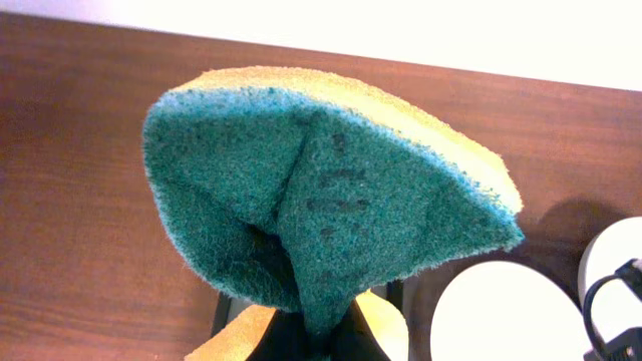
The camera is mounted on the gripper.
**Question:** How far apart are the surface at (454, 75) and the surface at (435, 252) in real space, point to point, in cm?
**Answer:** Around 53 centimeters.

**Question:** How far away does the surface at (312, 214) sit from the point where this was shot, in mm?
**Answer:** Close to 64 millimeters.

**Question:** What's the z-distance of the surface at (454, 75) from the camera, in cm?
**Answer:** Looks like 52 centimeters.

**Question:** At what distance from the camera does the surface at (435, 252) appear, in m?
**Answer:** Close to 0.07 meters.

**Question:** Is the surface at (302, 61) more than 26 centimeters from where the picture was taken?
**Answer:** Yes.

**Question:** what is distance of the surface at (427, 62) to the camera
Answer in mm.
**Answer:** Depth: 526 millimeters.

